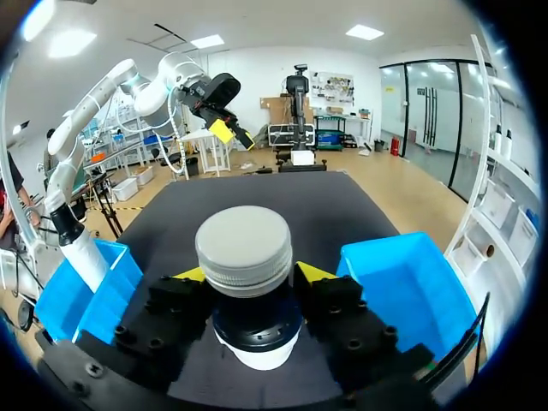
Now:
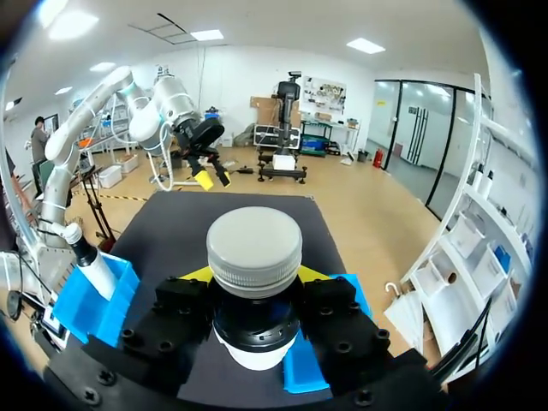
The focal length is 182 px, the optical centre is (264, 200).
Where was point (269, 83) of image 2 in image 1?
[276, 84]
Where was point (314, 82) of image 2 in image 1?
[321, 76]
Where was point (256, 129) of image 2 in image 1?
[270, 130]
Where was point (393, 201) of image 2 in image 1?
[416, 186]
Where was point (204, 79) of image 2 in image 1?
hidden
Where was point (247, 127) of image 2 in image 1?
[261, 128]
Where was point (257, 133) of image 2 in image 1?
[271, 133]
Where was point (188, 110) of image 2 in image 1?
[198, 72]
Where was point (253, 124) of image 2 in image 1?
[266, 125]
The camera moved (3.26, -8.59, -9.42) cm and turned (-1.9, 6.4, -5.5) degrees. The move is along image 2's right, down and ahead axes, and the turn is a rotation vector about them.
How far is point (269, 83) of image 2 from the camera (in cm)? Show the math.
Match in image 1: (276, 84)
Lens distortion: too large to triangulate
Depth by eye: about 343.1 cm
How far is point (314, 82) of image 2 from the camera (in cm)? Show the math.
Match in image 1: (321, 76)
Lens distortion: too large to triangulate
Depth by eye: about 344.9 cm
